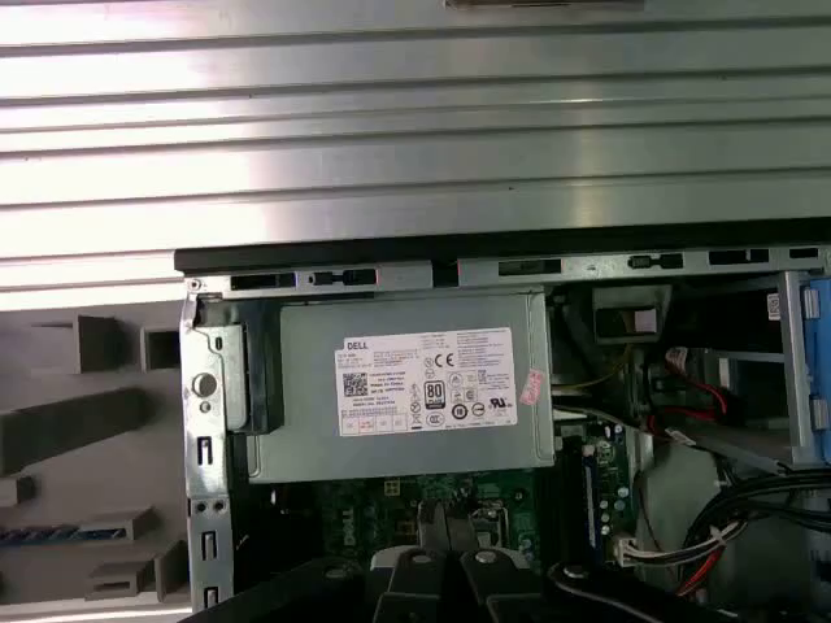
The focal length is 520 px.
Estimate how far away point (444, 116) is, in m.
0.389
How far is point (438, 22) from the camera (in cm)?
39.1
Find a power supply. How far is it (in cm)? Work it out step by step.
Location: (401, 383)
Edges: (281, 391), (547, 375)
Span in pixels = sqrt((547 - 281)**2 + (391 - 375)**2) = 266 px
Real span ~ 11.6 cm
Depth = focal length * real span / span in pixels = 520 * 11.6 / 266 = 22.7 cm
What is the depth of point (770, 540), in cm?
38.6
